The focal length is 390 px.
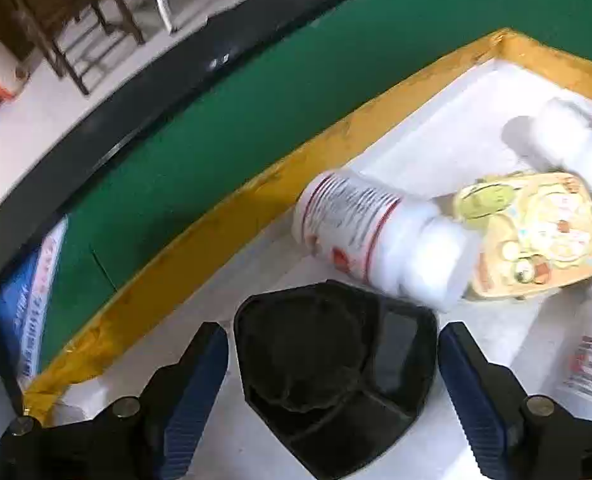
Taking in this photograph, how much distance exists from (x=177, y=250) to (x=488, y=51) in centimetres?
19.0

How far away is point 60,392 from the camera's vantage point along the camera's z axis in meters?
0.14

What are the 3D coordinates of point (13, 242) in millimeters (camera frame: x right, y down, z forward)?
(-183, 4, 203)

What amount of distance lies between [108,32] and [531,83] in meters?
2.06

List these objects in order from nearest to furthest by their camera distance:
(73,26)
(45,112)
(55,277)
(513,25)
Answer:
(55,277) < (513,25) < (45,112) < (73,26)

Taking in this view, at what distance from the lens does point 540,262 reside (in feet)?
0.41

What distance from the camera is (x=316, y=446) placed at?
4.12 inches

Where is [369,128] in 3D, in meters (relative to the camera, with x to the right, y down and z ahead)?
(0.032, -0.049, 0.163)

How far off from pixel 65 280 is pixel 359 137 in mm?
172

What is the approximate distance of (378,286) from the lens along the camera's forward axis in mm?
133

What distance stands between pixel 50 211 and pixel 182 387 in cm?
17.4

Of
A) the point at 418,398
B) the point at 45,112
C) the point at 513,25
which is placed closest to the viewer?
the point at 418,398

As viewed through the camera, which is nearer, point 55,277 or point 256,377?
point 256,377

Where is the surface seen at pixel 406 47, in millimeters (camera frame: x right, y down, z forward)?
(67, -121, 216)

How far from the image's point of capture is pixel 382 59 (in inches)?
8.45

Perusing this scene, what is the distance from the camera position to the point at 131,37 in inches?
61.67

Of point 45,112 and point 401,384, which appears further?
point 45,112

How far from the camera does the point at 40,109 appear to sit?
1507 mm

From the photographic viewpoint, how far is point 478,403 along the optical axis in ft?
0.28

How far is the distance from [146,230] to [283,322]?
103 mm

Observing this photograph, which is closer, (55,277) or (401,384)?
(401,384)

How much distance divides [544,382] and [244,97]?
0.21m

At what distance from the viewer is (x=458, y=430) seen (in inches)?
4.87
